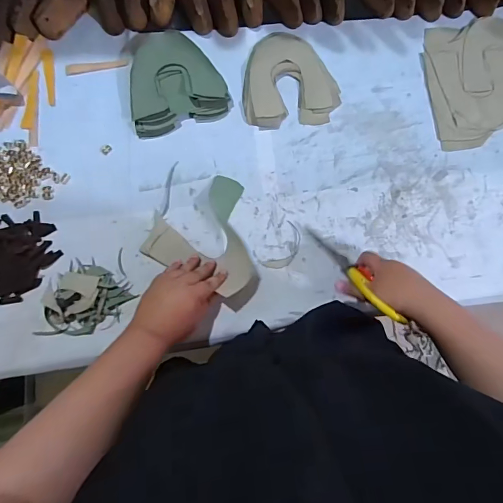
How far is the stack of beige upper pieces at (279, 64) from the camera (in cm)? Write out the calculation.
Endpoints: (242, 92), (340, 91)
True size ≈ 18.3 cm
Size in pixels = √((340 - 242)² + (92 - 91)²) = 98 px
Focal length ≈ 380 px
Distance = focal length × true size / size in pixels = 380 × 18.3 / 98 = 71.0 cm
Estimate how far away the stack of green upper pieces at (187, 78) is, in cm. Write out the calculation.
Endpoints: (165, 31), (165, 134)
True size ≈ 18.8 cm
Size in pixels = 134 - 31 = 103 px
Distance = focal length × true size / size in pixels = 380 × 18.8 / 103 = 69.4 cm
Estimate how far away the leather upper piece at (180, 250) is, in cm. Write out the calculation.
Endpoints: (154, 216), (259, 280)
True size ≈ 19.7 cm
Size in pixels = √((259 - 154)² + (280 - 216)²) = 123 px
Distance = focal length × true size / size in pixels = 380 × 19.7 / 123 = 60.9 cm
